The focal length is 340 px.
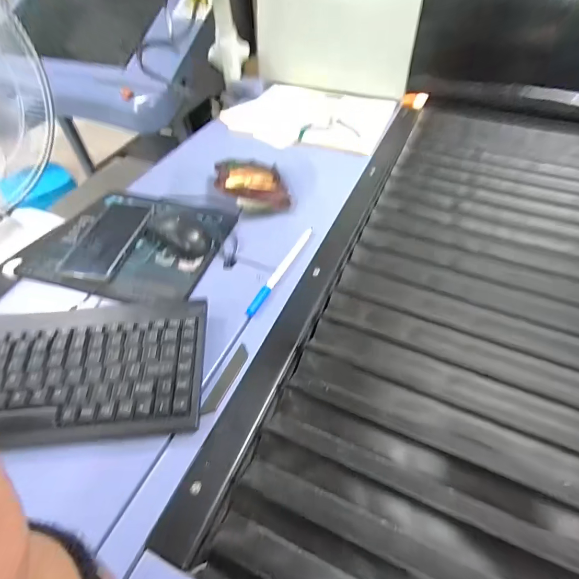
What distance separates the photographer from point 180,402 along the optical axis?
0.321m

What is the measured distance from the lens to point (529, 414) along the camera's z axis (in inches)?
14.27

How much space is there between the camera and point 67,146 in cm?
176.4

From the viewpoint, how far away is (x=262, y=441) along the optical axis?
12.68 inches

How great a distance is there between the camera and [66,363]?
34.2cm

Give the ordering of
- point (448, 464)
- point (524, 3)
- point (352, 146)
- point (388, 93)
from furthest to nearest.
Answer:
1. point (524, 3)
2. point (388, 93)
3. point (352, 146)
4. point (448, 464)

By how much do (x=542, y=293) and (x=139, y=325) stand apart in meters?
0.499

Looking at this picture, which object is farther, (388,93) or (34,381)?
(388,93)

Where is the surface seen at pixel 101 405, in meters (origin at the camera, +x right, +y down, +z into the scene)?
(-0.174, 0.108, 0.318)

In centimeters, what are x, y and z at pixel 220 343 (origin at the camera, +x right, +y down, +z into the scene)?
(-7.7, 6.0, 38.3)

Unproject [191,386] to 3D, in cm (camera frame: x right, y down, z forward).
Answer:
(-9.5, 9.4, 33.1)

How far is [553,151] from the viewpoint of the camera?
68.9cm

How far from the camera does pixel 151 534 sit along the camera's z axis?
271 millimetres

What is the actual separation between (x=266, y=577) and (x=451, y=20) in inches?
84.78

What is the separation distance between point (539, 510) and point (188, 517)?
0.971 ft

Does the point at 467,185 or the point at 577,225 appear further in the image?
the point at 467,185

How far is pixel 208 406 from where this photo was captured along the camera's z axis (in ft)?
1.110

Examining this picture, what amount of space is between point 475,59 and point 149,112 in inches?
61.33

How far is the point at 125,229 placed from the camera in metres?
0.508

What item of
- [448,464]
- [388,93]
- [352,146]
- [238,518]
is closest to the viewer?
[238,518]

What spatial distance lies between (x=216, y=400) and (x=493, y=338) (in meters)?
0.328

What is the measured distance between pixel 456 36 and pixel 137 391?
2.092m

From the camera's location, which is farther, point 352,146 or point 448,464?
point 352,146
